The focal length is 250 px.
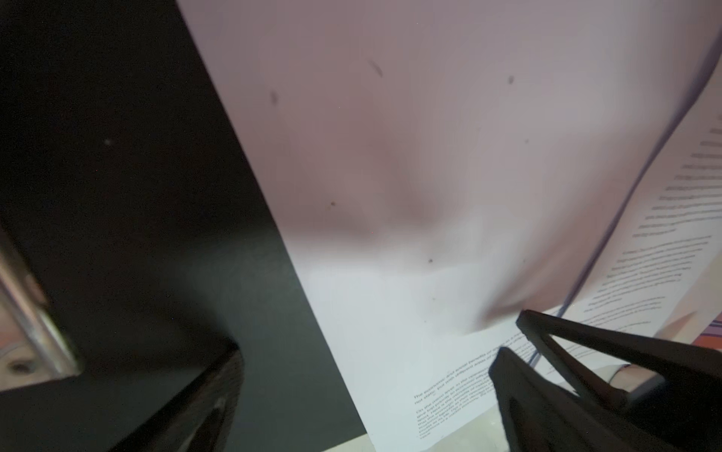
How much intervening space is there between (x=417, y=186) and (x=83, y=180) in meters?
0.09

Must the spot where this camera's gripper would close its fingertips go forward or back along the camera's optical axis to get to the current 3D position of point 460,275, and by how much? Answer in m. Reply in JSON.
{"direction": "forward", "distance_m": 0.028}

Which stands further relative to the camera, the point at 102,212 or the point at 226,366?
the point at 226,366

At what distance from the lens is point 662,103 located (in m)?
0.12

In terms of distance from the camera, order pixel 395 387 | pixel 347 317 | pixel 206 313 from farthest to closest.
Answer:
pixel 395 387 > pixel 347 317 > pixel 206 313

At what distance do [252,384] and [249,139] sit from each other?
0.09m

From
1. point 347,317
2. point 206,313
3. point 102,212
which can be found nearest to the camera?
point 102,212

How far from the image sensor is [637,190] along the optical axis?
145mm

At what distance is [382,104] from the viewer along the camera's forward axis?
0.07m

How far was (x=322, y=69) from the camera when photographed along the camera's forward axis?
0.212ft

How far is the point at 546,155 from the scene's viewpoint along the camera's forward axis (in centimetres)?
10.4

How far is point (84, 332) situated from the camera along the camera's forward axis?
0.07 m

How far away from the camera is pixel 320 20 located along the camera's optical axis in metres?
0.06

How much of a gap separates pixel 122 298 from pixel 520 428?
12.7cm

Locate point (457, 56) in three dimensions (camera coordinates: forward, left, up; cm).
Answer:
(7.4, -2.8, 4.6)

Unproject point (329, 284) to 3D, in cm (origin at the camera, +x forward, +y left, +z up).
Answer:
(9.7, 1.3, -2.2)

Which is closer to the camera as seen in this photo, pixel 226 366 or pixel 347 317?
pixel 226 366

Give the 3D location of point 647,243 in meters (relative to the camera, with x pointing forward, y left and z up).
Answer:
(0.182, -0.206, -0.014)

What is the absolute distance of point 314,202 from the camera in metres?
0.08

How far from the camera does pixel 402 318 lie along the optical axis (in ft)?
0.40

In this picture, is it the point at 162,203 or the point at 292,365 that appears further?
the point at 292,365

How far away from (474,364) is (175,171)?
194 mm

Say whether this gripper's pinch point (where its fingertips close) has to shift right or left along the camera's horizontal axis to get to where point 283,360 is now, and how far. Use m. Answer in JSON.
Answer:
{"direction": "left", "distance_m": 0.033}

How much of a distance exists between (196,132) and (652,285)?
1.157 feet

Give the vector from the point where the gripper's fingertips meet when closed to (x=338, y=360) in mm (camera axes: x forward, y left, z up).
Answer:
(25, 11, -10)

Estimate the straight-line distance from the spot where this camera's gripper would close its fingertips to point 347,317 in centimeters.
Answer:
2.0

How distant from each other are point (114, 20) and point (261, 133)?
3.1 cm
